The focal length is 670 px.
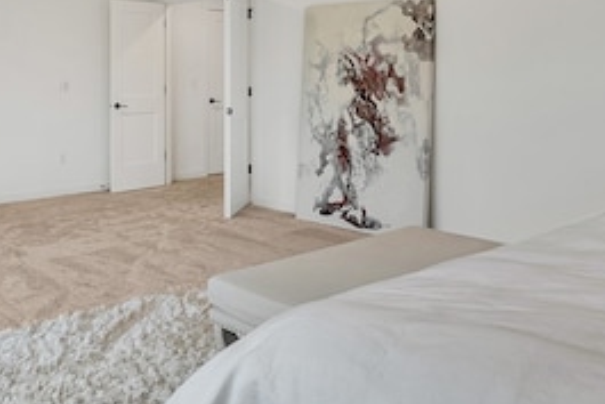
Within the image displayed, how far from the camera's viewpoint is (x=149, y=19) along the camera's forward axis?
713 centimetres

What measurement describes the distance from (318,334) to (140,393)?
134cm

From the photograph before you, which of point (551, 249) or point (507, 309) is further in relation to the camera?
point (551, 249)

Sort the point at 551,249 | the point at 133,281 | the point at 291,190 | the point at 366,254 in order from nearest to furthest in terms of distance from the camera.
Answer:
the point at 551,249, the point at 366,254, the point at 133,281, the point at 291,190

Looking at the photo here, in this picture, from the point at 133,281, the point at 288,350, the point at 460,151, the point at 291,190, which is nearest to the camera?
the point at 288,350

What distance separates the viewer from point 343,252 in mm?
3059

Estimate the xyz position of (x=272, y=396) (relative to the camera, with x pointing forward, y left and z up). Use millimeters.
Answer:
(1520, 74, -402)

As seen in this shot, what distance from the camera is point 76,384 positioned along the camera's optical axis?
8.76 feet

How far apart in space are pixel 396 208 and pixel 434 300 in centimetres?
359

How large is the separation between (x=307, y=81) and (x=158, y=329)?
10.2 ft

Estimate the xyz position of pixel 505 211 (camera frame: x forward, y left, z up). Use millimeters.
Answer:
(4897, -1340, -27)

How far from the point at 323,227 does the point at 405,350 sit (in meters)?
4.31

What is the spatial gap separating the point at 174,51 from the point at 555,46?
4668 millimetres

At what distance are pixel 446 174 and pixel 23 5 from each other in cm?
427

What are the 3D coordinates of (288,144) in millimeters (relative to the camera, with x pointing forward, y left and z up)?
(6208, 144, 536)

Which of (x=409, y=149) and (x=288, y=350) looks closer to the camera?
(x=288, y=350)

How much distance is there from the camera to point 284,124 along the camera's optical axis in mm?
6211

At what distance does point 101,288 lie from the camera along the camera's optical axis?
3.89 meters

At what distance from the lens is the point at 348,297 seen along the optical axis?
1783mm

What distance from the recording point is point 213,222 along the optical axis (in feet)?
19.0

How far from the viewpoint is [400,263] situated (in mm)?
2951

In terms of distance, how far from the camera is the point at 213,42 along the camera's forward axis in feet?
27.3

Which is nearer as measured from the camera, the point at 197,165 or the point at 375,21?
the point at 375,21
